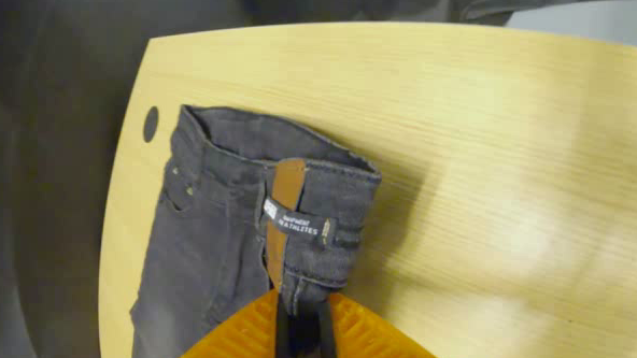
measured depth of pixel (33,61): 367 millimeters
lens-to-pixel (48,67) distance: 389 millimeters
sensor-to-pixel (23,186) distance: 403 millimeters
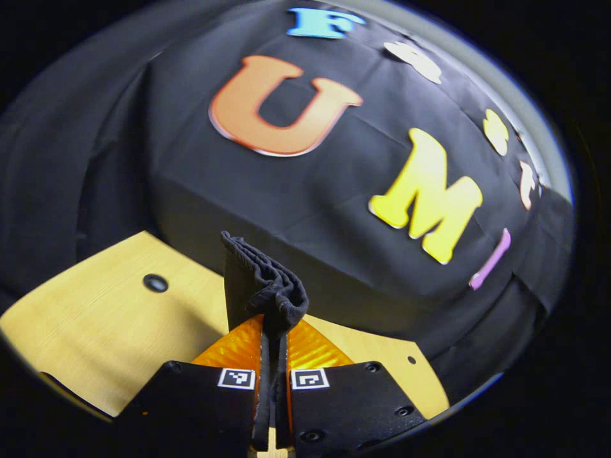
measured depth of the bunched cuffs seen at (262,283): 135 millimeters
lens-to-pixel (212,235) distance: 431 millimeters
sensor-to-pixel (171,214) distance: 409 millimeters
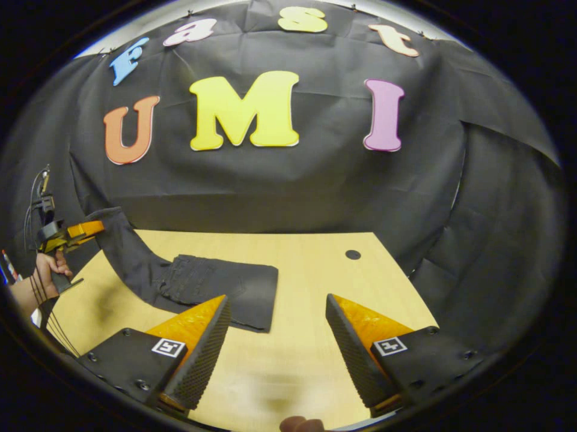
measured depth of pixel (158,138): 543 millimeters
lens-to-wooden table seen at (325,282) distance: 517 millimeters
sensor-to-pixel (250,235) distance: 740 millimeters
